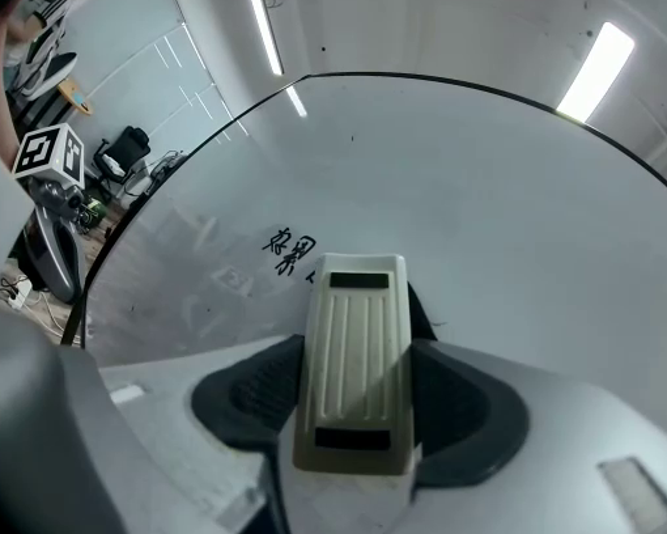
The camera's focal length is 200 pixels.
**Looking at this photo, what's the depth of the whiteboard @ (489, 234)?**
5.0 inches

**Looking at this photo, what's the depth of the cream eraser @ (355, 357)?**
3.6 inches

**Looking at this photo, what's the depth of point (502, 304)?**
4.2 inches

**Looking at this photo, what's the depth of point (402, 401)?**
3.1 inches

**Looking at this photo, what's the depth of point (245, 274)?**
7.1 inches

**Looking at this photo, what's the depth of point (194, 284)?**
7.8 inches

